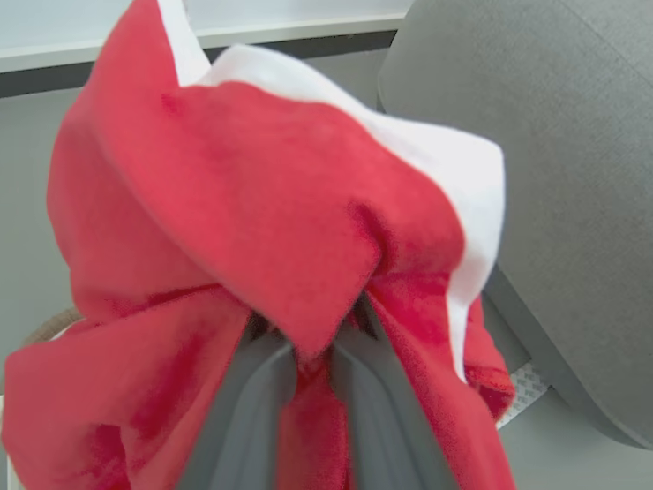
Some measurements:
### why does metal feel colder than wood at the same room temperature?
metal conducts heat away from your skin faster than wood does.

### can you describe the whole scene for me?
two grey gripper fingers are pinching a crumpled red and white cloth, which fills most of the view. behind it there's a grey floor, with a big rounded grey object on the right. a pale wall with a dark strip along its base runs across the top.

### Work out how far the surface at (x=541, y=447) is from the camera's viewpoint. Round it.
About 52 centimeters from the camera.

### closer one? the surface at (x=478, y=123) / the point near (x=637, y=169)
Pretty sure it's the point near (x=637, y=169).

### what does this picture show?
a gripper is holding a bunched-up piece of red fabric with white edging above a grey floor.

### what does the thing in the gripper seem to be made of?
soft fabric

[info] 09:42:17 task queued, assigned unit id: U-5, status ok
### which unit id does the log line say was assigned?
U-5

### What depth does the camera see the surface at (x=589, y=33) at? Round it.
About 38 centimeters from the camera.

